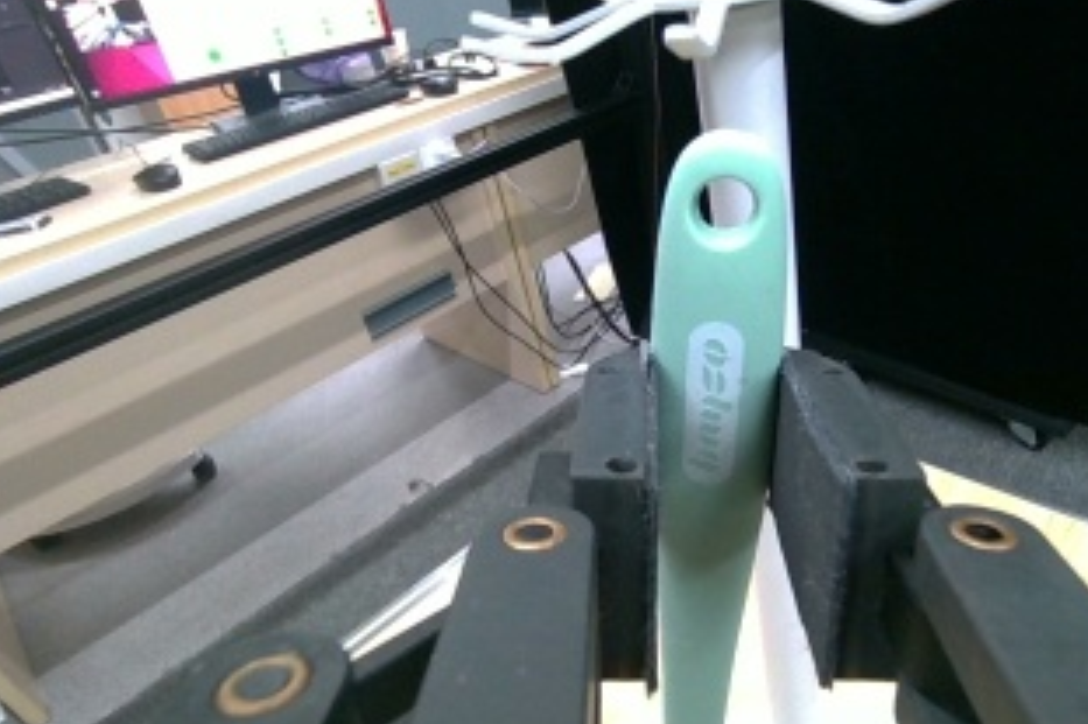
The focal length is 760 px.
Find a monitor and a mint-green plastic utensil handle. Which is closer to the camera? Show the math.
Monitor: pixel (176, 22), depth ≈ 141.4 cm
Mint-green plastic utensil handle: pixel (722, 264), depth ≈ 9.4 cm
Compare the depths: 9.4 < 141.4
Closer to the camera: mint-green plastic utensil handle
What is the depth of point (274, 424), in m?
1.99
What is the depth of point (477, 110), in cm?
155.3
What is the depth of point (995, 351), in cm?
136.0
